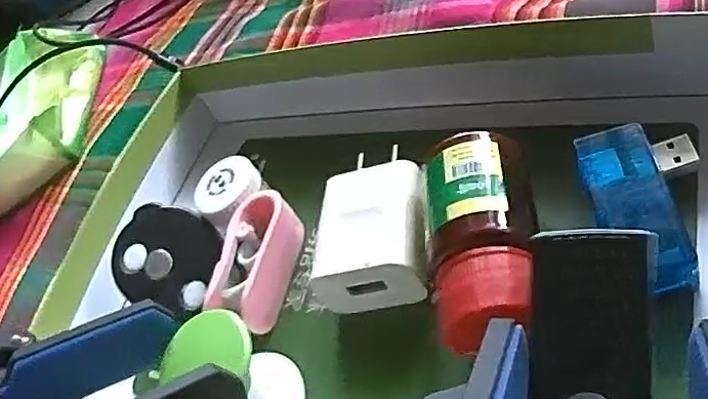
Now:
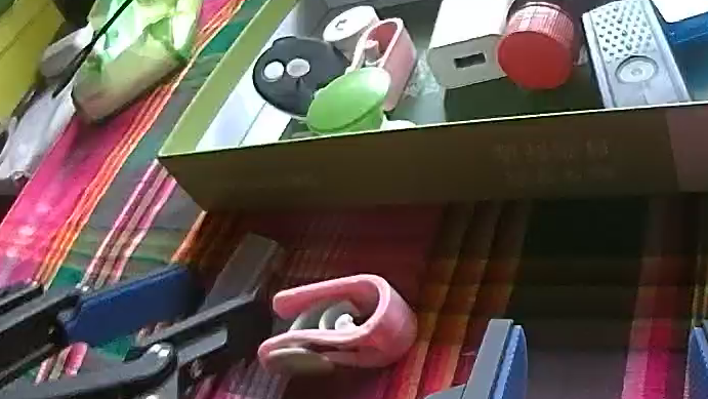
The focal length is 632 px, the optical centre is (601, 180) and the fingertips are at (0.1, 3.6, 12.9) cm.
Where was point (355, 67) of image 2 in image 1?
[223, 266]
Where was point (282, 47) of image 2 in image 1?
[145, 223]
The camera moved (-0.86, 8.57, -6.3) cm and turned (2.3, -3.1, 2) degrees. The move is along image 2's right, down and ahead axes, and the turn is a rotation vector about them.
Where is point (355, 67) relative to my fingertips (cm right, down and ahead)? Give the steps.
Match in image 1: (223, 266)
Lens distortion: too large to triangulate
Depth ≈ 24.1 cm
Right of the camera ≈ -10.1 cm
Down from the camera ≈ -4.6 cm
From the fingertips = (right, down, depth) - fingertips = (-10.1, -4.6, 24.1) - (0.1, 3.6, 12.9) = (-10.2, -8.2, 11.2) cm
If I closed now, would that point be between the fingertips? no
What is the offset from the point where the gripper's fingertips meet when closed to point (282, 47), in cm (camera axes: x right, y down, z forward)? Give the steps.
Match in image 1: (145, 223)
Lens distortion: too large to triangulate
Depth ≈ 24.9 cm
Right of the camera ≈ -14.1 cm
Down from the camera ≈ -5.9 cm
From the fingertips = (right, down, depth) - fingertips = (-14.1, -5.9, 24.9) - (0.1, 3.6, 12.9) = (-14.2, -9.5, 12.0) cm
If I closed now, would that point be between the fingertips? no
